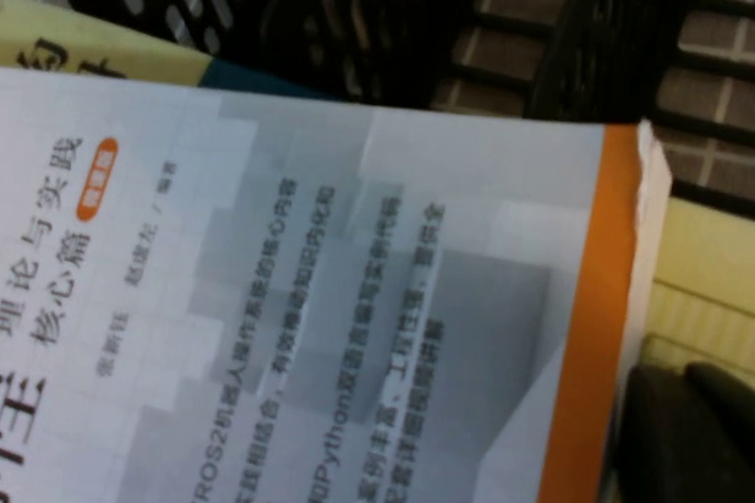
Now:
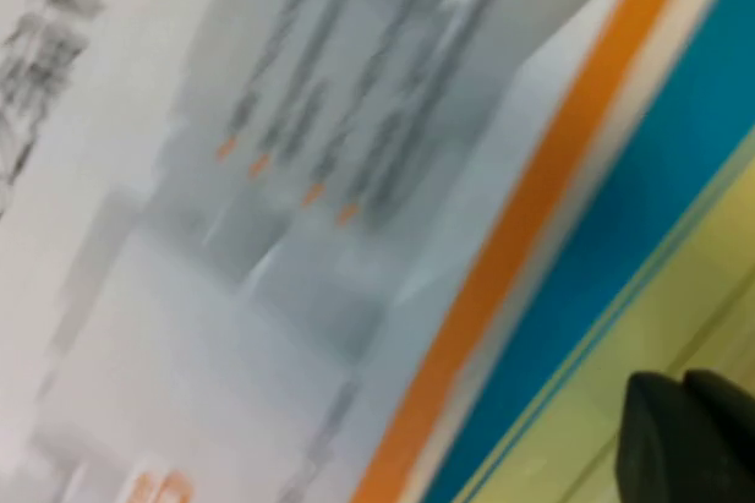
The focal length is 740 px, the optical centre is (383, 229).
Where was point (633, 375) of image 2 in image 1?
on the gripper
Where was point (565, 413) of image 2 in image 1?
out of view
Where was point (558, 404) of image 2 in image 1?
out of view
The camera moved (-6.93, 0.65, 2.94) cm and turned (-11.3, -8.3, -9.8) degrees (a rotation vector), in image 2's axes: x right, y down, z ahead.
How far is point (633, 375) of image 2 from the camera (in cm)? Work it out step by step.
Same point in image 1: it moves with the camera, so can't triangulate
Depth ≈ 11.5 cm
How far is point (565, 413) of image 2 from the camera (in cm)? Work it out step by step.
Same point in image 1: out of view, so can't triangulate
Depth ≈ 13.6 cm
